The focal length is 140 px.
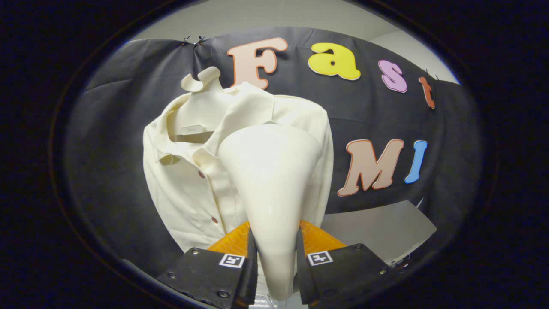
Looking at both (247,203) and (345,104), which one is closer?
(247,203)

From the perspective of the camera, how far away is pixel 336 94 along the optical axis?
1.498 ft

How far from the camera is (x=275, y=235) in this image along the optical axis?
0.096 meters

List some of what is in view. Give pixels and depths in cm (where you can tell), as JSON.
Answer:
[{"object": "cream hanger", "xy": [201, 81]}, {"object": "black cloth wall", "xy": [111, 141]}, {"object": "cream button-up shirt", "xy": [188, 184], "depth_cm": 19.9}]

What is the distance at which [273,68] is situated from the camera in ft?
1.478

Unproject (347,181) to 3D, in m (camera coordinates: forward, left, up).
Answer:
(0.548, -0.302, -0.120)

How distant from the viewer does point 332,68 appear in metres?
0.423

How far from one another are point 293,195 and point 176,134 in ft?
0.744

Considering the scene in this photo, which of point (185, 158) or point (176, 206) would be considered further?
point (176, 206)

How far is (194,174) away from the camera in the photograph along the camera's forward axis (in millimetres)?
192

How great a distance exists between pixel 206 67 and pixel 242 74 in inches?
8.97

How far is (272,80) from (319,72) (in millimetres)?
199

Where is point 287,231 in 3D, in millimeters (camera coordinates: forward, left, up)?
(99, -7, -69)

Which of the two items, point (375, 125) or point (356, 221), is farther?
point (375, 125)

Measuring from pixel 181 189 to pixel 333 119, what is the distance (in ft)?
1.764

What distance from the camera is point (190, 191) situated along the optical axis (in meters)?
0.202

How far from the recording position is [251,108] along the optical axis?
0.175 meters

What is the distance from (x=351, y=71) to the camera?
0.414 meters
